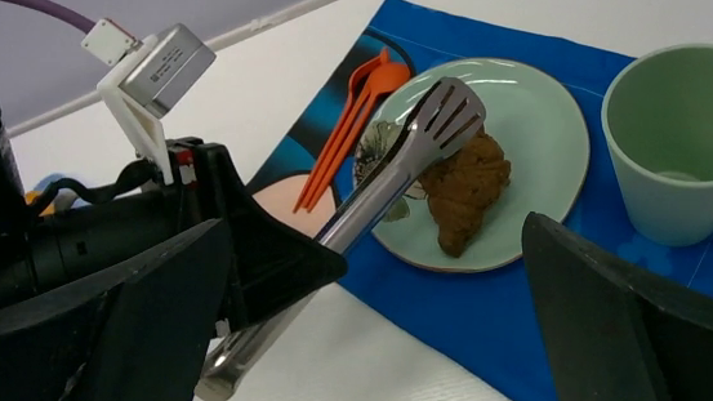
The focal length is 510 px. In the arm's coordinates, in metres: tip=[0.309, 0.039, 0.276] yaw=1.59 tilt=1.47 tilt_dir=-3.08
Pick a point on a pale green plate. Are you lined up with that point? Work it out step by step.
Pale green plate: at (539, 128)
Where the gripper would land if lowered vertically: (525, 381)
Error right in the picture ≈ 0.042 m
Error up in the picture ≈ 0.187 m
Picture right, in the arm's axes = (cos(yaw), sin(yaw)) = (cos(1.59), sin(1.59)) = (-0.019, 1.000)
Picture up, in the arm's axes = (-sin(yaw), cos(yaw)) = (-1.000, -0.019)
Move = error right × picture right + error up × picture up = 0.042 × (-0.019, 1.000) + 0.187 × (-1.000, -0.019) = (-0.188, 0.038) m
New position = tip + move = (0.309, 0.039) + (-0.188, 0.038) = (0.121, 0.077) m
Length of the move = √((-0.188)² + 0.038²) = 0.192 m
Lined up (within 0.02 m)? 0.192 ≥ 0.02, so no
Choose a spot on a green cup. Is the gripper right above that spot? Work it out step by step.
Green cup: at (694, 142)
Where the gripper would land if lowered vertically: (525, 381)
Error right in the picture ≈ 0.136 m
Error up in the picture ≈ 0.127 m
Picture right, in the arm's axes = (cos(yaw), sin(yaw)) = (cos(1.59), sin(1.59)) = (-0.019, 1.000)
Picture up, in the arm's axes = (-sin(yaw), cos(yaw)) = (-1.000, -0.019)
Move = error right × picture right + error up × picture up = 0.136 × (-0.019, 1.000) + 0.127 × (-1.000, -0.019) = (-0.130, 0.134) m
New position = tip + move = (0.309, 0.039) + (-0.130, 0.134) = (0.179, 0.173) m
Length of the move = √((-0.130)² + 0.134²) = 0.187 m
Lined up (within 0.02 m)? 0.187 ≥ 0.02, so no
